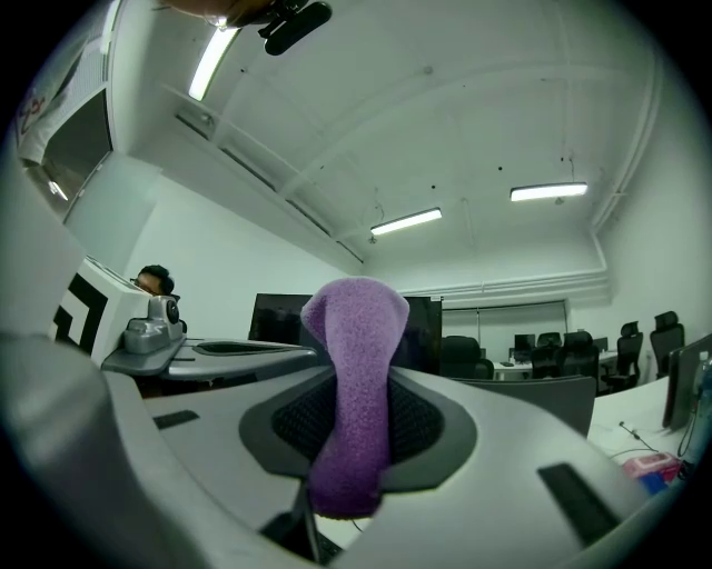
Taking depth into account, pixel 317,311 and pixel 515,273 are 3.471 meters apart.
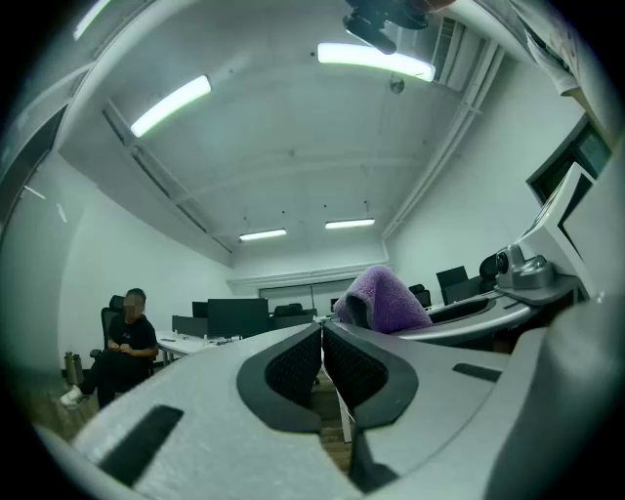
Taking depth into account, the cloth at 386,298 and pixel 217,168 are 3.368 meters apart.
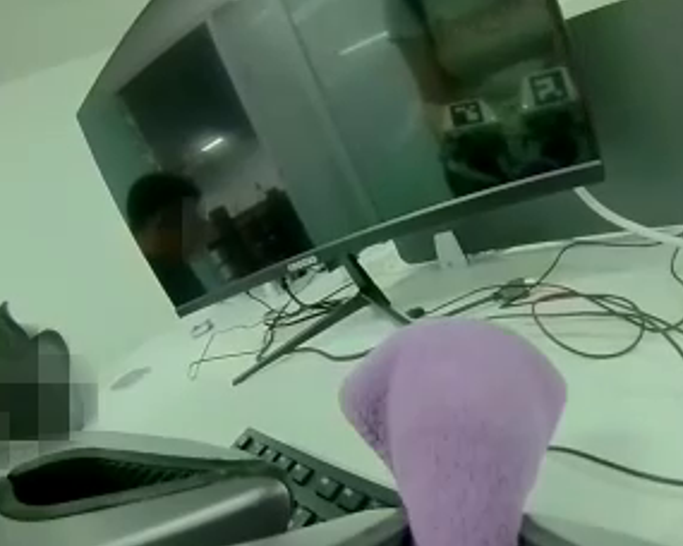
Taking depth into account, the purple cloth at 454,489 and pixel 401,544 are 0.020 meters apart.
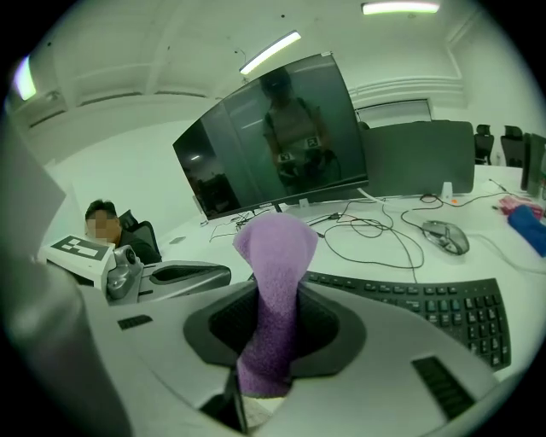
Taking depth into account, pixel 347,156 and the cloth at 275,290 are 0.338 meters apart.
